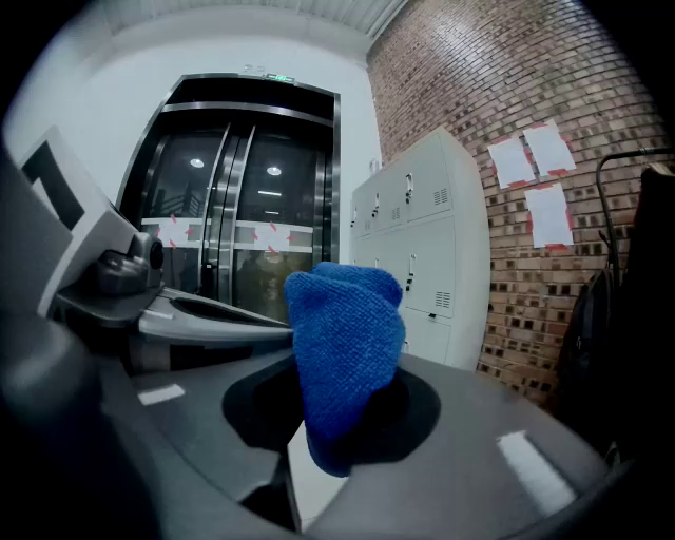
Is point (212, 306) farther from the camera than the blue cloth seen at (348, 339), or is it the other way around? Point (212, 306) sits farther back.
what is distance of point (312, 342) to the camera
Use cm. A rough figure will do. Its depth is about 7 cm.
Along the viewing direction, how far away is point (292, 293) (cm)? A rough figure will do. Looks like 8 cm.
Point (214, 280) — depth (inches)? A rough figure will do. It's about 44 in away.
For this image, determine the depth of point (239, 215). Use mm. 1230 mm.
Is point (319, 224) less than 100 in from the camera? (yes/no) Yes.
